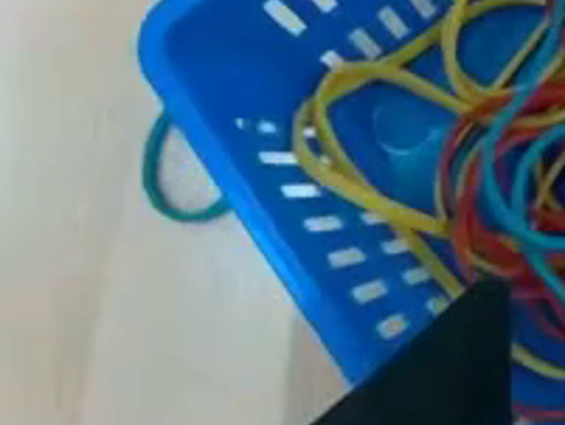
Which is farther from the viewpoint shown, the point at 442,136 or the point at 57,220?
the point at 57,220

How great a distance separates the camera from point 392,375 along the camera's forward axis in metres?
0.079

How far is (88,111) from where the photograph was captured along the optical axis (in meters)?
0.222

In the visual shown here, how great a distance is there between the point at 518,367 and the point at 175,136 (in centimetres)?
9.2

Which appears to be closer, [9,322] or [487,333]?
[487,333]

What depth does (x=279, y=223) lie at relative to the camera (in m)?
0.144

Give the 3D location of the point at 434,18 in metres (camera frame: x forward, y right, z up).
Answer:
(0.185, 0.031, 0.040)

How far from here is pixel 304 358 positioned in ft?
0.659

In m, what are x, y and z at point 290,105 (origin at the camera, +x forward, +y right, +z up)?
(0.180, 0.002, 0.021)

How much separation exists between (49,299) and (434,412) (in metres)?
0.162

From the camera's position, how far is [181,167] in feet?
0.700

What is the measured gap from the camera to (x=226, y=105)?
0.515 feet

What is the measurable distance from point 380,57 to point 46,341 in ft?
0.322

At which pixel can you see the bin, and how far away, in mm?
[307, 26], 170 mm

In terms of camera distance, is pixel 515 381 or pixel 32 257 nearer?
pixel 515 381

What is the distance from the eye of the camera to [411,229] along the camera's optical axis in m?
0.178

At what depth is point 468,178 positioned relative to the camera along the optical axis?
0.179 meters

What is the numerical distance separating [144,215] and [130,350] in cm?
3.0
